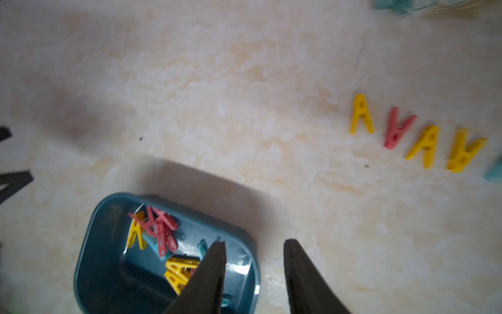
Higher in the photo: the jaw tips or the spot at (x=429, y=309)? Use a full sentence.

The jaw tips are higher in the photo.

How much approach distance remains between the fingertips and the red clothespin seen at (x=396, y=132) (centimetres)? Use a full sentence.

Depth-wise, along the approach, the red clothespin seen at (x=396, y=132) lies in front of the fingers by 17 cm.

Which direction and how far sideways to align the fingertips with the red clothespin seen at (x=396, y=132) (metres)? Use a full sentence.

To be in line with the red clothespin seen at (x=396, y=132), the fingertips should slide 0.20 m to the right.

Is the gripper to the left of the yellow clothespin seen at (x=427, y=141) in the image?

yes

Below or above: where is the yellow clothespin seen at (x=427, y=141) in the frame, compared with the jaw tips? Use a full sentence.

The yellow clothespin seen at (x=427, y=141) appears above the jaw tips in the frame.

